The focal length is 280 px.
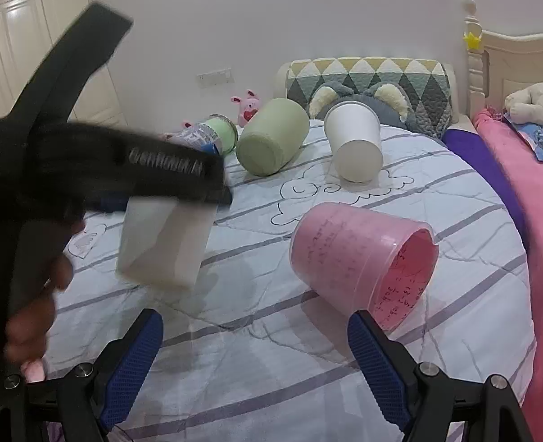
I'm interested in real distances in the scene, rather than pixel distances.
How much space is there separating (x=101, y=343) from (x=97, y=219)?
221mm

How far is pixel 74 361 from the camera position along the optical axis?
0.150 m

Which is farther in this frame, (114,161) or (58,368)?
(58,368)

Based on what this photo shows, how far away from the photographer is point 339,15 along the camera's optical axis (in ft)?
3.036

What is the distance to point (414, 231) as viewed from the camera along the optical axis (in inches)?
4.68

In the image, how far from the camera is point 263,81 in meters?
1.290

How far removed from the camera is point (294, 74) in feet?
3.438

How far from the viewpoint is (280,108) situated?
0.347m

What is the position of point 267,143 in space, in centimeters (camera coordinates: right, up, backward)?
(-0.4, 8.9, -31.0)

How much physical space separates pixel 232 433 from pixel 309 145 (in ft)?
1.192

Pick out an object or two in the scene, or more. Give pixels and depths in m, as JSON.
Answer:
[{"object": "pink cup", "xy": [363, 261], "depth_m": 0.122}, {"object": "round quilted bed", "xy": [259, 383], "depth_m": 0.129}, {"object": "green cup", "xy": [273, 144], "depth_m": 0.311}]

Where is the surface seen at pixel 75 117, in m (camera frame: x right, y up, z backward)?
(-1.343, 0.752, -1.491)

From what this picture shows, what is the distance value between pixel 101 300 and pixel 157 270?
4.12 inches

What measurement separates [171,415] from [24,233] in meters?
0.118

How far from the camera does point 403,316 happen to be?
0.466 ft

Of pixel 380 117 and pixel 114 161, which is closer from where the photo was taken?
pixel 114 161

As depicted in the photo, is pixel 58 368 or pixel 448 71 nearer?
pixel 58 368

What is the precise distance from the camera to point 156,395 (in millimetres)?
128
